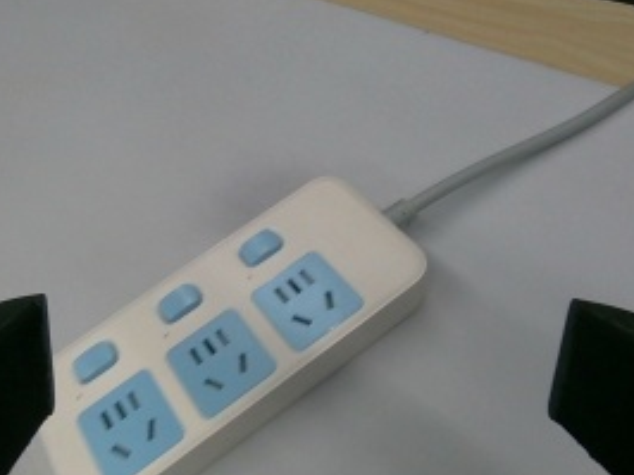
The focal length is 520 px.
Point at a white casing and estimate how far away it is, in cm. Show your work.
Pixel: (327, 220)
Opposite edges: (54, 467), (386, 222)
Span in pixels = √((386 − 54)² + (467 − 222)²) = 413 px
Actual span ≈ 16.3 cm
Depth = focal length × actual span / span in pixels = 520 × 16.3 / 413 = 20.5 cm
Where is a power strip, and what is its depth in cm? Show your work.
Pixel: (225, 342)
Opposite edges: (54, 466), (389, 222)
Span in pixels = √((389 − 54)² + (466 − 222)²) = 414 px
Actual span ≈ 16.4 cm
Depth = focal length × actual span / span in pixels = 520 × 16.4 / 414 = 20.6 cm
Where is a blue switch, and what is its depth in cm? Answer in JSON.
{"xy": [263, 244], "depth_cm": 22.5}
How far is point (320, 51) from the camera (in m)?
0.322
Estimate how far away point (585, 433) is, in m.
0.086
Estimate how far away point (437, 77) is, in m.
0.289
